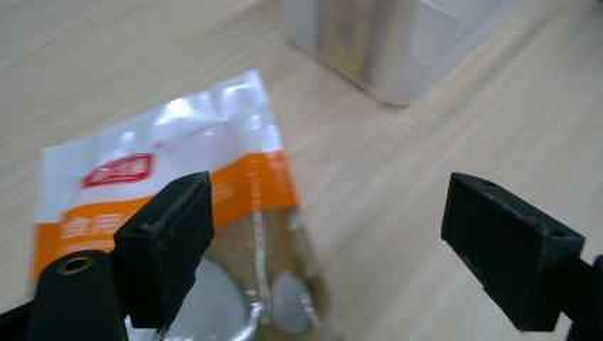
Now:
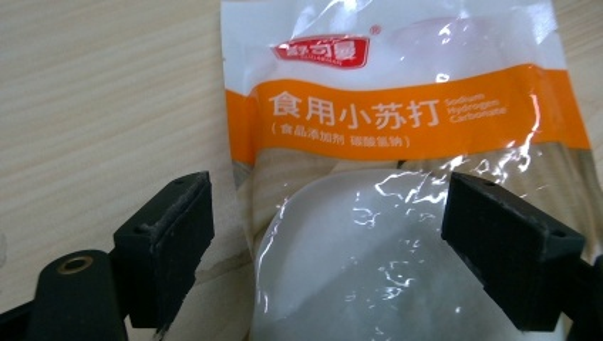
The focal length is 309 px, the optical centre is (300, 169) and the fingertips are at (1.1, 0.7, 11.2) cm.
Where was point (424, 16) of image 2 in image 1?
[191, 128]
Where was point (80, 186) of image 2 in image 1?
out of view
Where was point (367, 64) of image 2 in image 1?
[154, 173]
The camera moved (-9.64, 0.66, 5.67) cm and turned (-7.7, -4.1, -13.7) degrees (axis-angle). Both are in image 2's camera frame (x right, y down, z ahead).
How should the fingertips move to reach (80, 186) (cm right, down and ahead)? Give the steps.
Same point in image 1: out of view, so can't triangulate
Depth ≈ 12.6 cm
Right of the camera = (x − centre x) × depth ÷ focal length = (80 − 300) × 12.6 ÷ 309 = -9.0 cm
Down from the camera = (y − centre y) × depth ÷ focal length = (186 − 169) × 12.6 ÷ 309 = 0.7 cm
From the fingertips = (right, down, depth) − fingertips = (-9.0, 0.7, 12.6) − (1.1, 0.7, 11.2) = (-10.1, 0.0, 1.4) cm
Would the fingertips close on that exact spot? no
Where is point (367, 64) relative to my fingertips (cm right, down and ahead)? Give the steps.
Same point in image 1: (154, 173)
Lens distortion: small
Without the rotation = (154, 173) rotated by (7.7, 4.1, 13.7) degrees = (186, 100)
Disparity in x = 186 − 367 = -181 px
Pixels from centre = 186 − 300 = -114 px
Depth = (focal length × move right − pixels from centre × move ahead) ÷ disparity = (309 × (-9.64) − (-114) × 5.67) ÷ (-181) = (-2978.76 − (-646.38)) ÷ (-181) = -2332.38 ÷ (-181) = 12.9 cm
Right of the camera = (x − centre x) × depth ÷ focal length = (367 − 300) × 12.9 ÷ 309 = 2.8 cm
Down from the camera = (y − centre y) × depth ÷ focal length = (64 − 169) × 12.9 ÷ 309 = -4.4 cm
From the fingertips = (right, down, depth) − fingertips = (2.8, -4.4, 12.9) − (1.1, 0.7, 11.2) = (1.7, -5.1, 1.7) cm
Would the fingertips close on that exact spot? no
